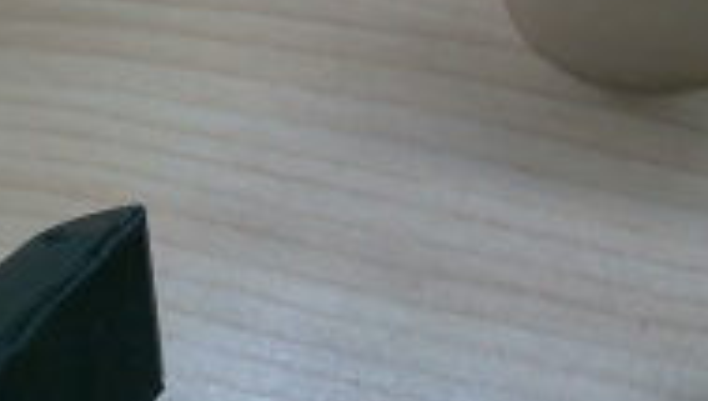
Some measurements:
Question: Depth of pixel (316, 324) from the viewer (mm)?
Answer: 131 millimeters.

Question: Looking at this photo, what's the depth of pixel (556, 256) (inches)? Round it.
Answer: 5 inches.

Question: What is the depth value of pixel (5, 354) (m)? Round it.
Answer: 0.07 meters.

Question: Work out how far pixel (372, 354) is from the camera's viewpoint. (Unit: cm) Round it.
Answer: 13 centimeters.

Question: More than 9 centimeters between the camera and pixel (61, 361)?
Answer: No.

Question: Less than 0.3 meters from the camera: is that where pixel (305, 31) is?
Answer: Yes.

